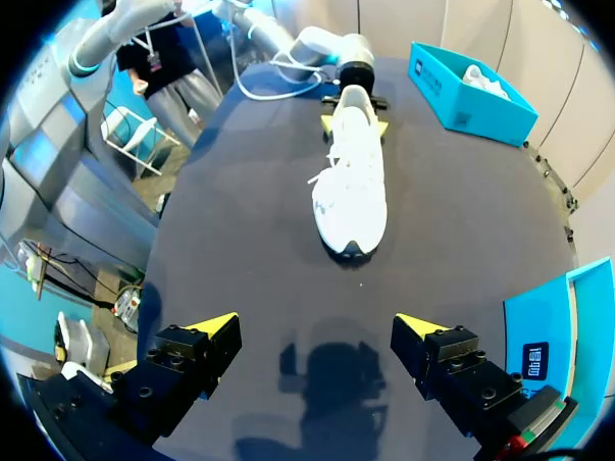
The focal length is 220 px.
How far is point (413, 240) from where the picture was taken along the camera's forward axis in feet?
0.970

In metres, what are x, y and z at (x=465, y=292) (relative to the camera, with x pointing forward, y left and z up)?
(0.246, -0.234, -0.090)

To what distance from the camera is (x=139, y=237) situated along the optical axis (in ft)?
1.830

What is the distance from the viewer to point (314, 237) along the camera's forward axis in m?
0.320

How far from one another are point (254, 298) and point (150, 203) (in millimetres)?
1848

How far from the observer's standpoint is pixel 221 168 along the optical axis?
1.380ft

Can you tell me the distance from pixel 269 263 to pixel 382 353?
0.667 feet

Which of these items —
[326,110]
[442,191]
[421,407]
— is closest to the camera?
[421,407]

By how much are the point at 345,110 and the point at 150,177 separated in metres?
2.194

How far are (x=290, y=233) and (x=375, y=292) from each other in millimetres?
154

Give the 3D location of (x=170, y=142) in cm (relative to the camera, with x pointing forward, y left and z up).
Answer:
(193.7, 156.2, 101.5)

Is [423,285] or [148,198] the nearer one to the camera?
[423,285]

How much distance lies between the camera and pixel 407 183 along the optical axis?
34.3 cm

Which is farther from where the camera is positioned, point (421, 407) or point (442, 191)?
point (442, 191)

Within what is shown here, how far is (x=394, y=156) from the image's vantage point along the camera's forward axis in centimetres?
37.5

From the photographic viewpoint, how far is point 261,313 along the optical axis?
0.278 meters

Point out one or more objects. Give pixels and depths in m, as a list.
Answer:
- shoe (350, 178): 0.258 m

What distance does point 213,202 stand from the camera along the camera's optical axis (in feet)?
1.249
